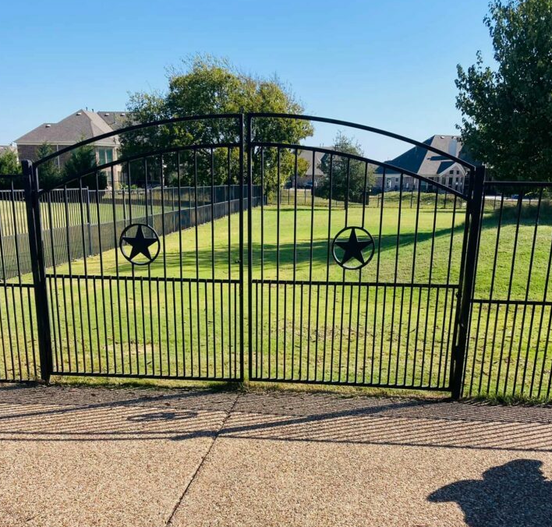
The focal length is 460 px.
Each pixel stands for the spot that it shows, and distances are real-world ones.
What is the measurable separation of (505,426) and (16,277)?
11291mm

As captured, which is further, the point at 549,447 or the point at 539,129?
the point at 539,129

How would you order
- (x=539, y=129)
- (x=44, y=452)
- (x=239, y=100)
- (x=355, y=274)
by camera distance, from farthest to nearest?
(x=239, y=100), (x=539, y=129), (x=355, y=274), (x=44, y=452)

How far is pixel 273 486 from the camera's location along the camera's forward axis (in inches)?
132

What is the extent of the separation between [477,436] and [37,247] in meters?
4.70

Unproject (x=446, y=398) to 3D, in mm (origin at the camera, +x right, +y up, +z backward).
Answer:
(1813, -1439, -4832)

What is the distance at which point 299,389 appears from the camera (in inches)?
198

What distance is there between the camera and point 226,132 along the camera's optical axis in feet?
112

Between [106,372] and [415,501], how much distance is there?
3672 millimetres

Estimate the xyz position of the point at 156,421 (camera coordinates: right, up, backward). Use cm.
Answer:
(-112, -148, -429)

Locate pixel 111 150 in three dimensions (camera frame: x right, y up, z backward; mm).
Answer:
(-18398, 12722, -51662)

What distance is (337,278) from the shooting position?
11192 mm

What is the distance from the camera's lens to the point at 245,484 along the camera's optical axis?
3356 mm

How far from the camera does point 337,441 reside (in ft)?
13.1

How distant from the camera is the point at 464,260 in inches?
181

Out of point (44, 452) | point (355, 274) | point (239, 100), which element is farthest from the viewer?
point (239, 100)

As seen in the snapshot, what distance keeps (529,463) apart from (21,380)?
5.11 metres

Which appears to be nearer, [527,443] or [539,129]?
[527,443]

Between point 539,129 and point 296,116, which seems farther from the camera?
point 539,129

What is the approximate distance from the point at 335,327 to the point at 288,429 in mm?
3622

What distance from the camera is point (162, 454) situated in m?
3.75

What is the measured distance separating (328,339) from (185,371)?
2.41 meters

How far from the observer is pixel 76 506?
10.2 feet
